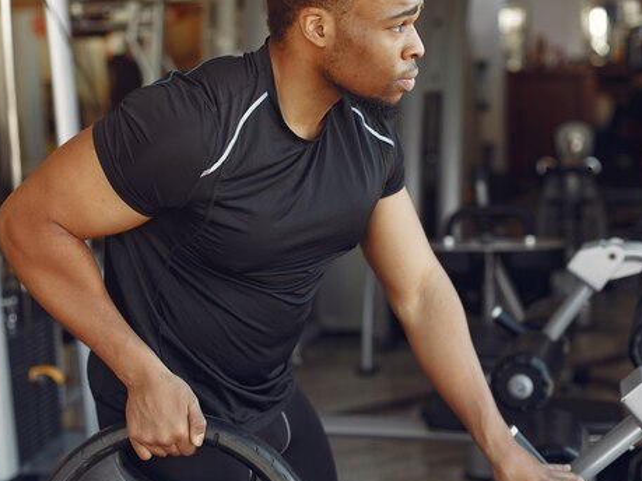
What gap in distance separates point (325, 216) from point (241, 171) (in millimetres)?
130

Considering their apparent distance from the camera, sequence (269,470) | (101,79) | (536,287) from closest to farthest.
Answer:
(269,470) → (536,287) → (101,79)

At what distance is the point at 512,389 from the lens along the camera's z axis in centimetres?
227

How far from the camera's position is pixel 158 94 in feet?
4.37

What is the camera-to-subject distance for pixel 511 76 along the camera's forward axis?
1038cm

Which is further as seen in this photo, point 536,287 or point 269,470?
point 536,287

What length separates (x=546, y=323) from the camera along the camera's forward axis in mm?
2566

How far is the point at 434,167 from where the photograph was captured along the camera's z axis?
16.7 feet

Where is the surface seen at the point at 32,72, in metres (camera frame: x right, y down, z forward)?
(-1.70, -0.99, 6.41)

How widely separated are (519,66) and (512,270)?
734cm

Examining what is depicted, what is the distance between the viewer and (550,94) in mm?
10348

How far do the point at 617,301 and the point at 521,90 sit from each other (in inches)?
192

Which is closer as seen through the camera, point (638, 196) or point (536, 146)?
point (638, 196)

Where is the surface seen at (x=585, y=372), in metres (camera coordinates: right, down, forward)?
(0.96, 0.48, 4.00)

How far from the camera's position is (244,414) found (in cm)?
155

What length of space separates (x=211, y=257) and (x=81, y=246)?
169 mm

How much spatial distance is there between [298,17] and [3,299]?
1.71m

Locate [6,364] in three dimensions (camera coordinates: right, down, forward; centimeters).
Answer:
(-72, 28, 248)

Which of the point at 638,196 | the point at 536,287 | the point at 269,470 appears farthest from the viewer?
the point at 638,196

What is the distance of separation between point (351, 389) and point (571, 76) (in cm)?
682

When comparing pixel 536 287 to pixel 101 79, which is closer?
pixel 536 287

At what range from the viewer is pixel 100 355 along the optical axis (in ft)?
4.46

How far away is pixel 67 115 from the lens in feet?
8.33
